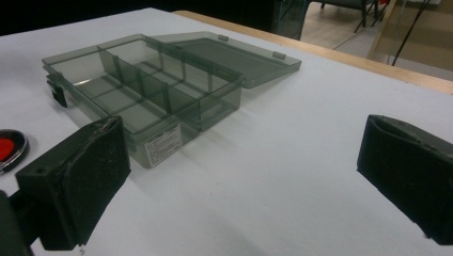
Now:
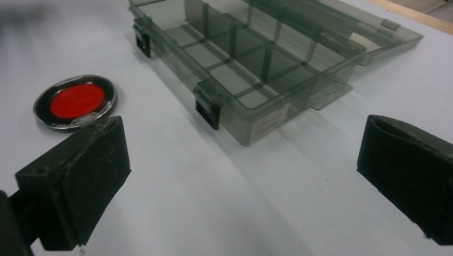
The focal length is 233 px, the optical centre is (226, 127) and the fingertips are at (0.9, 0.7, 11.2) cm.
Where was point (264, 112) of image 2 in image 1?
[153, 135]
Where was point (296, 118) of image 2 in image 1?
[196, 139]
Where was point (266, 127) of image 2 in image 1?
[163, 149]
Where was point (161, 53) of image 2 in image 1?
[78, 102]
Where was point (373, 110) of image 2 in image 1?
[263, 123]
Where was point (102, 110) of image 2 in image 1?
[9, 159]
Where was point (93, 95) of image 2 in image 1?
[1, 147]
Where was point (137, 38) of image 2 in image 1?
[52, 92]
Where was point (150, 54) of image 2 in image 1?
[66, 104]
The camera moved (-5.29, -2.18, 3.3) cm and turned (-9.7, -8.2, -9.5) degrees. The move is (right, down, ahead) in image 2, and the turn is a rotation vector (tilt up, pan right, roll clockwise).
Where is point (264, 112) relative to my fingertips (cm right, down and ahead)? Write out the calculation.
In image 1: (153, 135)
Lens distortion: small
Without the rotation = (153, 135) rotated by (9.7, 8.2, 9.5) degrees = (190, 87)
Disparity in x = 190 - 264 = -74 px
Pixels from centre = 190 - 226 = -36 px
Depth = (focal length * move right - pixels from centre * move ahead) / disparity = (233 * (-5.29) - (-36) * 3.3) / (-74) = (-1232.57 - (-118.8)) / (-74) = -1113.77 / (-74) = 15.1 cm
Right of the camera = (x - centre x) * depth / focal length = (264 - 226) * 15.1 / 233 = 2.5 cm
Down from the camera = (y - centre y) * depth / focal length = (112 - 127) * 15.1 / 233 = -1.0 cm
Offset = (right, down, depth) - fingertips = (2.5, -1.0, 15.1) - (0.9, 0.7, 11.2) = (1.6, -1.7, 3.9) cm
Is that point where the fingertips would close? no
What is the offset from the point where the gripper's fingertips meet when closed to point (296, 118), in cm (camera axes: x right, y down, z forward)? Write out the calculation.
In image 1: (196, 139)
Lens distortion: small
Without the rotation = (196, 139) rotated by (9.7, 8.2, 9.5) degrees = (231, 97)
Disparity in x = 231 - 296 = -65 px
Pixels from centre = 231 - 226 = 5 px
Depth = (focal length * move right - pixels from centre * move ahead) / disparity = (233 * (-5.29) - 5 * 3.3) / (-65) = (-1232.57 - 16.5) / (-65) = -1249.07 / (-65) = 19.2 cm
Right of the camera = (x - centre x) * depth / focal length = (296 - 226) * 19.2 / 233 = 5.8 cm
Down from the camera = (y - centre y) * depth / focal length = (118 - 127) * 19.2 / 233 = -0.7 cm
Offset = (right, down, depth) - fingertips = (5.8, -0.7, 19.2) - (0.9, 0.7, 11.2) = (4.9, -1.4, 8.0) cm
Is that point where the fingertips would close? no
